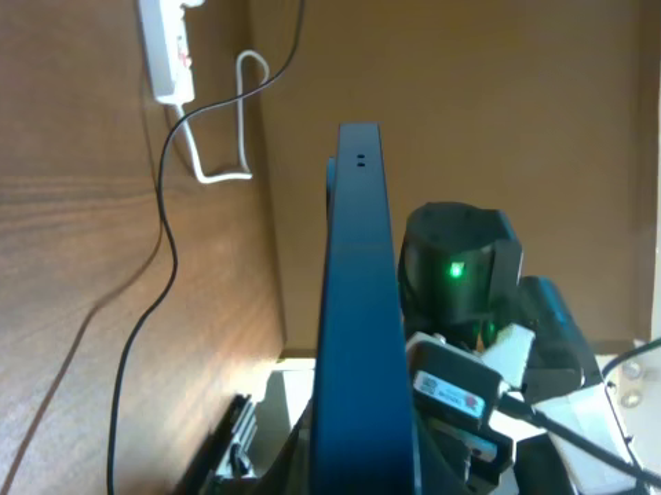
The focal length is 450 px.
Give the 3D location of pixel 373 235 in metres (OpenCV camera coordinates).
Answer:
(0.010, -0.003, 0.098)

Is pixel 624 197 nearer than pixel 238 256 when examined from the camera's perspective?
No

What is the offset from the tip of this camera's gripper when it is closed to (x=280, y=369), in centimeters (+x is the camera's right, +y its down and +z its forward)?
(-11.1, 22.5, 86.5)

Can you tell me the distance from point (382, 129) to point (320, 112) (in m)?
0.13

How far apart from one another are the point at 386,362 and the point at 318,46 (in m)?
0.90

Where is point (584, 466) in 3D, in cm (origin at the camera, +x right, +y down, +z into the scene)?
(22.6, 19.5, 37.8)

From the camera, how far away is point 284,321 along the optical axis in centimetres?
100.2

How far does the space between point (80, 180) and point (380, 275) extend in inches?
13.78

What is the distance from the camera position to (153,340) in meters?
0.46

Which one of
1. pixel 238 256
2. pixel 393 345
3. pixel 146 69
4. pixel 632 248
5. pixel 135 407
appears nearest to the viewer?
pixel 393 345

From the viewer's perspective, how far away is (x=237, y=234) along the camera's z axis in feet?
2.39

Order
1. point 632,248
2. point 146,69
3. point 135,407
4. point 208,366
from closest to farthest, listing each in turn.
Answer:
point 135,407 → point 146,69 → point 208,366 → point 632,248

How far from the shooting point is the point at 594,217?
2.814ft

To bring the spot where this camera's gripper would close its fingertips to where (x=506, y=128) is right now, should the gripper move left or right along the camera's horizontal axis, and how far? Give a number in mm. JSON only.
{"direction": "right", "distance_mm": 335}

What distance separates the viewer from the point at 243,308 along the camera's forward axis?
28.81 inches

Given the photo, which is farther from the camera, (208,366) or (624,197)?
(624,197)

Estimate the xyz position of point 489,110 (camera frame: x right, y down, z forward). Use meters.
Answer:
(0.308, -0.265, 0.843)

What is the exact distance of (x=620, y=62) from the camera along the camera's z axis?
2.610 ft

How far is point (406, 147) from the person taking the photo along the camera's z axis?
87.7 centimetres

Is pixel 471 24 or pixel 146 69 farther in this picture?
pixel 471 24

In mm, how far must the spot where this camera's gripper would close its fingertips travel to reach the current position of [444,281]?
176

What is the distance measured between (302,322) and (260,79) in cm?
51.6

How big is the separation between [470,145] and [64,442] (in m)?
0.78

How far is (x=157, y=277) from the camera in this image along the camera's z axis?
47.3 centimetres

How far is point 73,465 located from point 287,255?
659 mm

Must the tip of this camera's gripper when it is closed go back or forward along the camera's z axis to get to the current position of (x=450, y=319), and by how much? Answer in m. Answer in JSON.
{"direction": "forward", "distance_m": 0.181}

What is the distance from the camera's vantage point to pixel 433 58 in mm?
839
